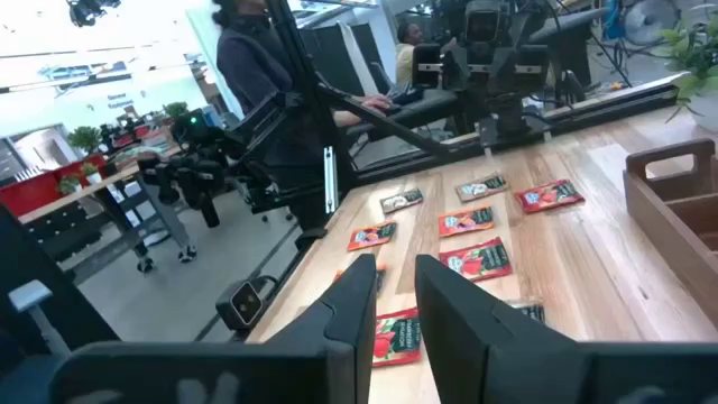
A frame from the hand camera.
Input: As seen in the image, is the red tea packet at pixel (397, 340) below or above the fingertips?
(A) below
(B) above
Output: A
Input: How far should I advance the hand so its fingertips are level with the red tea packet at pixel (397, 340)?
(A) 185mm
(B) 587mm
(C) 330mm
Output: A
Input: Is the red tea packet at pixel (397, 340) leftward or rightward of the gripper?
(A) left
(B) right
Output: B
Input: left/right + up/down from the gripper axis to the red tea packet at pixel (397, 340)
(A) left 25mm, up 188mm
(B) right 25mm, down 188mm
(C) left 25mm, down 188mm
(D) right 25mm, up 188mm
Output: B
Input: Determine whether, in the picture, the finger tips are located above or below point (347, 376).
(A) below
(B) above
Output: B
